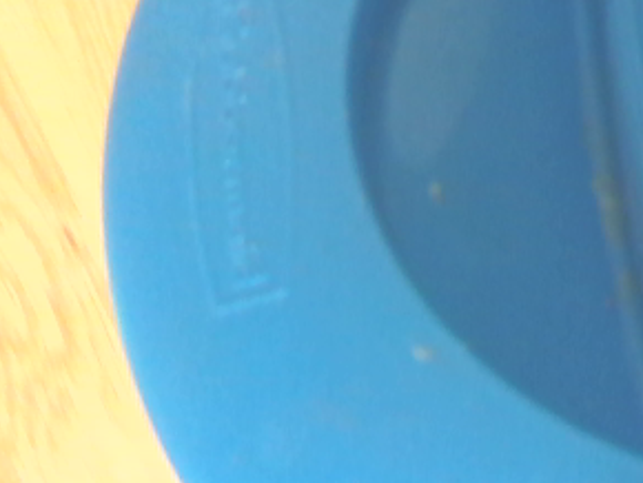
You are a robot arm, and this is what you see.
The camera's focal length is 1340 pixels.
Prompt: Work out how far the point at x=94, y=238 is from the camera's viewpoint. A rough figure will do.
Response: 41 centimetres

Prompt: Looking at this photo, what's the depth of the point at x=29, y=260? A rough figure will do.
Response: 42 centimetres

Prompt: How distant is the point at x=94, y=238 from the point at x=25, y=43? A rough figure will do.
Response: 6 centimetres

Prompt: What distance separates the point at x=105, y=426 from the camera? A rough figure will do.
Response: 42 centimetres

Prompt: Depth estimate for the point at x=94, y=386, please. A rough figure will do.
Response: 42 centimetres

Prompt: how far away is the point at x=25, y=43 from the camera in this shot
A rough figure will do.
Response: 41 centimetres

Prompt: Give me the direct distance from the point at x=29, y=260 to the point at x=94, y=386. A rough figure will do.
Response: 4 centimetres

